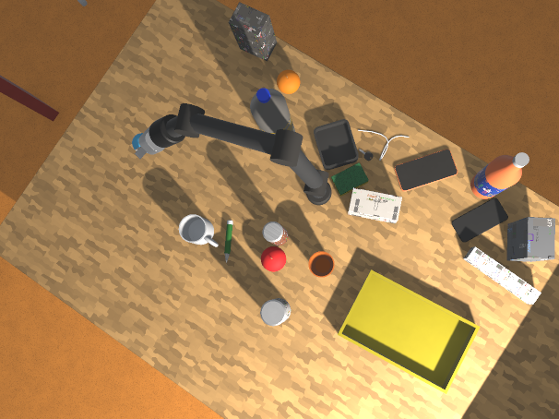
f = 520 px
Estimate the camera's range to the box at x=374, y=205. 1.35 meters.
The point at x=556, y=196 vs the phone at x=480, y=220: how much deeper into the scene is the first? 0.79 meters.
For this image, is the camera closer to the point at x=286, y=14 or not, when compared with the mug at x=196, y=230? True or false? False.
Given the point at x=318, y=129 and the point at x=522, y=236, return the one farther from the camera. The point at x=318, y=129.
